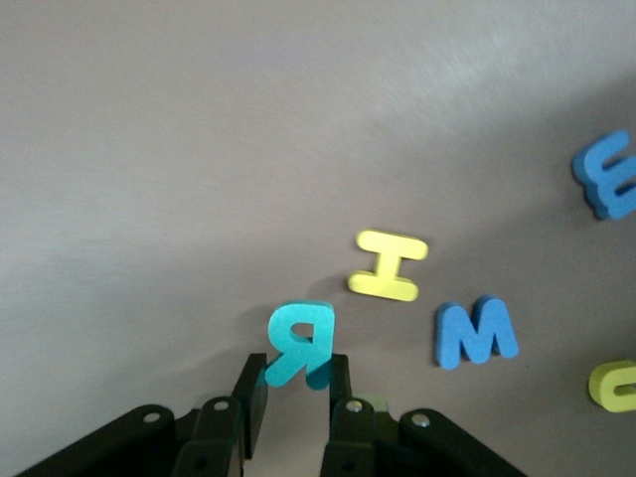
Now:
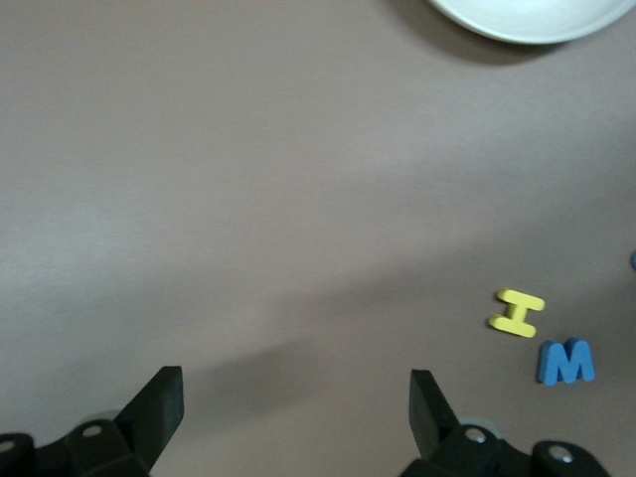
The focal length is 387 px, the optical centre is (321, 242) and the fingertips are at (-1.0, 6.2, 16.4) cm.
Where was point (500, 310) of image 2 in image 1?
[360, 263]
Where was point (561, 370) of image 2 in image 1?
[466, 345]
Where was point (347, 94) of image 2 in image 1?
out of view
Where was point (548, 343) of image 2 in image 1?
[443, 307]
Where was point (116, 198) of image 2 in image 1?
out of view
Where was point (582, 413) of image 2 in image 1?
[506, 404]
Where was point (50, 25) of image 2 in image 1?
out of view
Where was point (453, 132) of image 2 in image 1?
out of view
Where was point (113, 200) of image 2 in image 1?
out of view
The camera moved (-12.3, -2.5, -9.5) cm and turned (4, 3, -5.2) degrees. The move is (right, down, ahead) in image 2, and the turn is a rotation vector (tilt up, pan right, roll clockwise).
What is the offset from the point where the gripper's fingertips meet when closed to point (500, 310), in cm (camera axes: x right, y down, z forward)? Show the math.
Match in image 1: (360, 263)
Lens distortion: small
Without the rotation = (360, 263) rotated by (-4, -3, 5.2) degrees = (337, 293)
Shift in x = 337 - 500 = -163 px
Pixels from centre = 337 - 321 = 16 px
Depth = (focal length · move right - pixels from centre · move ahead) / shift = (387 · (-12.3) - 16 · (-9.5)) / (-163) = (-4760.1 - (-152)) / (-163) = -4608.1 / (-163) = 28.3 cm
Right of the camera = (x - centre x) · depth / focal length = (500 - 321) · 28.3 / 387 = 13.1 cm
Down from the camera = (y - centre y) · depth / focal length = (310 - 242) · 28.3 / 387 = 5.0 cm
Offset = (right, down, depth) - fingertips = (13.1, 5.0, 28.3) - (-1.0, 6.2, 16.4) = (14.1, -1.2, 11.9) cm
Between the fingers? no
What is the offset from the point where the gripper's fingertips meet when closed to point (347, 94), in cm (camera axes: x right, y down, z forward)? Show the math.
Match in image 1: out of view, so can't triangulate
Estimated depth ≈ 26.0 cm
Right of the camera = (x - centre x) · depth / focal length = (347 - 321) · 26.0 / 387 = 1.7 cm
Down from the camera = (y - centre y) · depth / focal length = (94 - 242) · 26.0 / 387 = -9.9 cm
Offset = (right, down, depth) - fingertips = (1.7, -9.9, 26.0) - (-1.0, 6.2, 16.4) = (2.7, -16.1, 9.6) cm
Between the fingers? no
